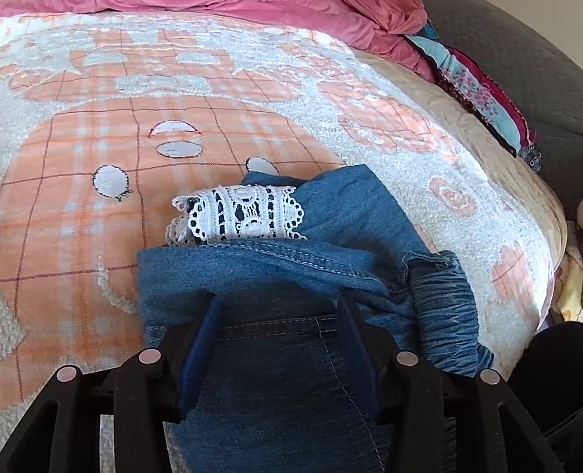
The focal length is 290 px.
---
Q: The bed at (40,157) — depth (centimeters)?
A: Roughly 14.7 cm from the viewpoint.
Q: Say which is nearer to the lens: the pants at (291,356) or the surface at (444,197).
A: Looks like the pants at (291,356).
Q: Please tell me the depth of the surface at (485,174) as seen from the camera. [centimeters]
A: Looks like 44.5 cm.
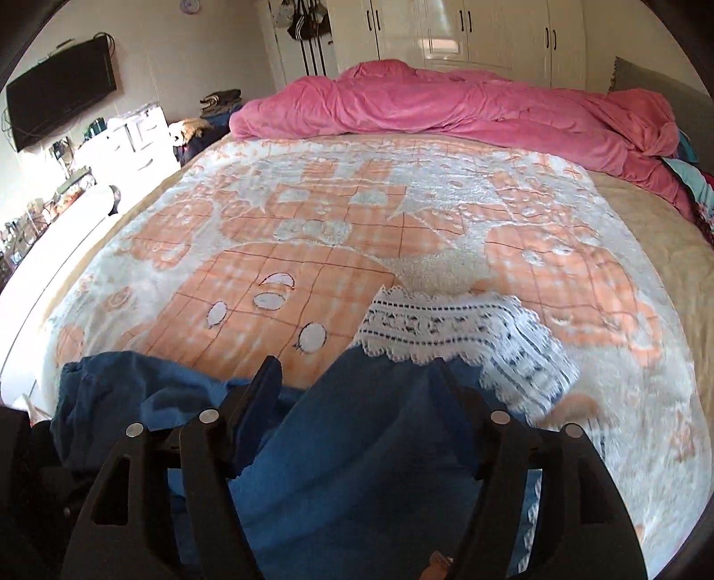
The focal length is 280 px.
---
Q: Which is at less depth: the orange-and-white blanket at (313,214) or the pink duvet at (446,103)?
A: Pretty sure it's the orange-and-white blanket.
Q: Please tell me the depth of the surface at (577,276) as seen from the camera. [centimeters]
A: It's 22.7 cm away.
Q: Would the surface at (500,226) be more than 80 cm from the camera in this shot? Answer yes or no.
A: No
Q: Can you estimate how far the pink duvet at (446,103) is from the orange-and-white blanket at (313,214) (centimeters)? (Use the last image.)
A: I'd say 50.4 cm.
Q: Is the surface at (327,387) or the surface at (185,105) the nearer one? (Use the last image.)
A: Pretty sure it's the surface at (327,387).
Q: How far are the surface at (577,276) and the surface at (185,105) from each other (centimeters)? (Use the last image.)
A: It comes to 253.6 cm.
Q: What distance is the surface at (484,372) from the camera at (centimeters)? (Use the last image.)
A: About 16.9 cm from the camera.
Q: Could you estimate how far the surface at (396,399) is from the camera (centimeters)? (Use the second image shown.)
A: About 16.6 cm.
